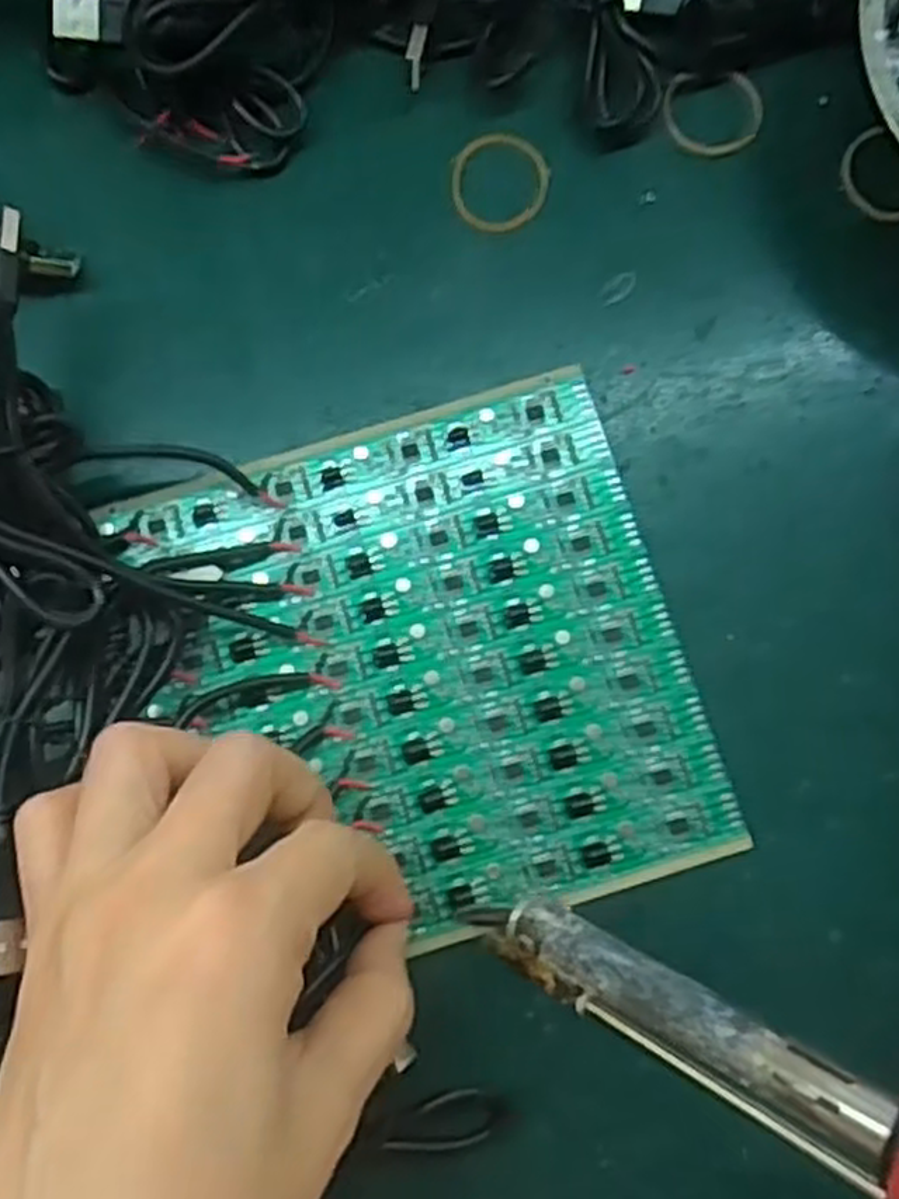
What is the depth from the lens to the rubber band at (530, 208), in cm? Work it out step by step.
Edges: (500, 132), (500, 235)
Real size across the line of sight ≈ 3.1 cm
Apparent size = 235 − 132 = 103 px
Focal length ≈ 1020 px
Depth = focal length × real size / apparent size = 1020 × 3.1 / 103 = 30.7 cm
